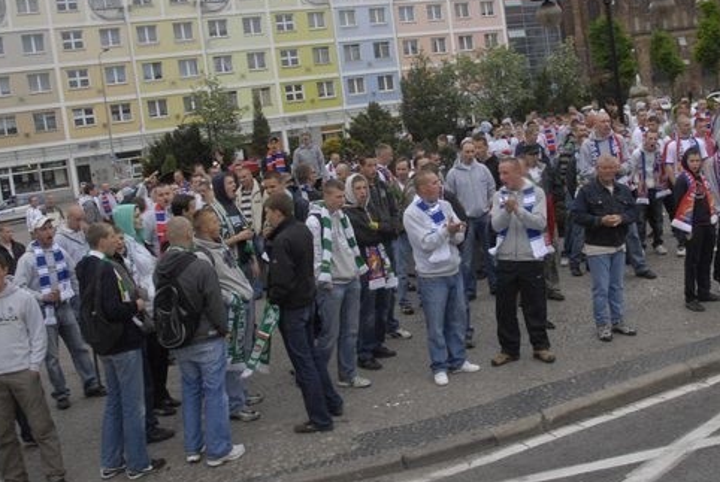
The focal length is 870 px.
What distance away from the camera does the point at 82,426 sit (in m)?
8.65

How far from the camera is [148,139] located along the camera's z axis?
66.5 m

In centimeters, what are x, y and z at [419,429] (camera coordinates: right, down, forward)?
(48, 152, 709)

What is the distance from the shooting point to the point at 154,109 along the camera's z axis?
67.3 m

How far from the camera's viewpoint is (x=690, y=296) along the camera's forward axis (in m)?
9.63

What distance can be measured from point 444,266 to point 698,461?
120 inches

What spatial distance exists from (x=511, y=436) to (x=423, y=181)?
2.59 meters

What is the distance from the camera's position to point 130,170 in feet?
208

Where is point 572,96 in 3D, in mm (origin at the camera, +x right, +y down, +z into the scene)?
(14427, -9818, 57757)

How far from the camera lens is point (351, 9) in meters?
72.0

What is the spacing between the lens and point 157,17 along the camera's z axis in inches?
2642

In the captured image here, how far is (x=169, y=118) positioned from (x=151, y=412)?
61772mm

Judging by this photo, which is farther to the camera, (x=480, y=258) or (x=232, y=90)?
(x=232, y=90)

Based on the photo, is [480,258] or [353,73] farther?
[353,73]

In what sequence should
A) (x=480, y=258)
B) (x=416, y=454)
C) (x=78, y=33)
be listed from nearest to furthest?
(x=416, y=454) → (x=480, y=258) → (x=78, y=33)

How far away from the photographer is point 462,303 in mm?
8427

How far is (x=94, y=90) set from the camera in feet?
216

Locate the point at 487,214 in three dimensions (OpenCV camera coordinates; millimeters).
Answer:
(1611, -340, 10877)

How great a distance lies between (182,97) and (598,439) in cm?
6434

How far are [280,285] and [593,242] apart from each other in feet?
11.3

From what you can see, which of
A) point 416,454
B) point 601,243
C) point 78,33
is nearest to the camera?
point 416,454

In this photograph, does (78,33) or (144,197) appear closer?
(144,197)

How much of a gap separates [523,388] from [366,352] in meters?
1.94
